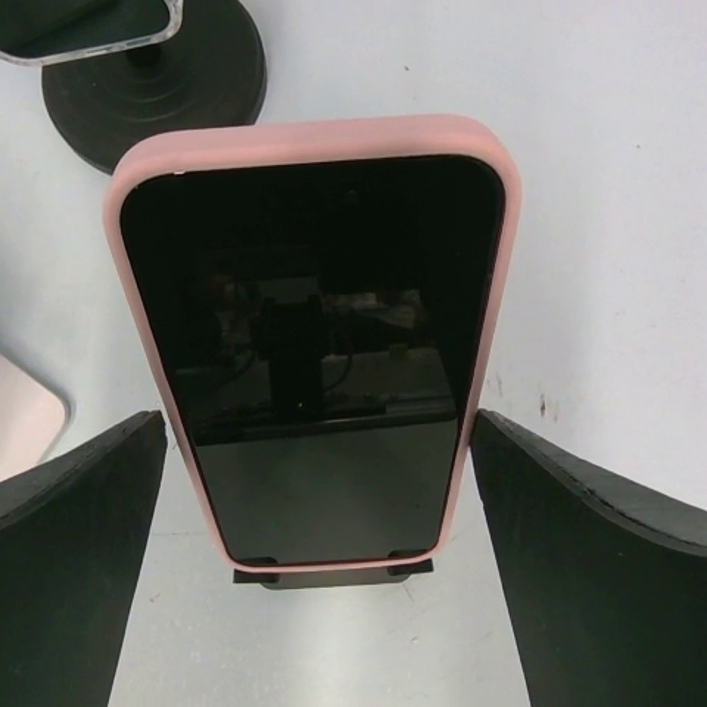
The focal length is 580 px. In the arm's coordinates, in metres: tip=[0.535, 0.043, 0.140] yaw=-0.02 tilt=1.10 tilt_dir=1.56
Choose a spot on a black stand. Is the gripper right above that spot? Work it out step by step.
Black stand: pixel (201, 80)
Where the gripper would land: (315, 422)
Gap right in the picture ≈ -0.059 m
Gap up in the picture ≈ 0.176 m
Picture right, in the arm's axes = (cos(yaw), sin(yaw)) = (cos(-0.02), sin(-0.02)) = (1.000, -0.020)
Picture up, in the arm's axes = (-sin(yaw), cos(yaw)) = (0.020, 1.000)
Move = gap right × picture right + gap up × picture up = -0.059 × (1.000, -0.020) + 0.176 × (0.020, 1.000) = (-0.055, 0.177) m
Target = tip + move = (0.535, 0.043) + (-0.055, 0.177) = (0.480, 0.220) m
Length of the move = √((-0.055)² + 0.177²) = 0.185 m
Lined up (within 0.02 m)? 0.185 ≥ 0.02, so no
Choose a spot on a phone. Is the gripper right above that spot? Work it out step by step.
Phone: pixel (311, 271)
Where the gripper would land: (315, 422)
Gap right in the picture ≈ 0.000 m
Gap up in the picture ≈ 0.025 m
Picture right, in the arm's axes = (cos(yaw), sin(yaw)) = (cos(-0.02), sin(-0.02)) = (1.000, -0.020)
Picture up, in the arm's axes = (-sin(yaw), cos(yaw)) = (0.020, 1.000)
Move = gap right × picture right + gap up × picture up = 0.000 × (1.000, -0.020) + 0.025 × (0.020, 1.000) = (0.001, 0.025) m
Target = tip + move = (0.535, 0.043) + (0.001, 0.025) = (0.536, 0.068) m
Length of the move = √(0.001² + 0.025²) = 0.025 m
Lined up (within 0.02 m)? 0.025 ≥ 0.02, so no
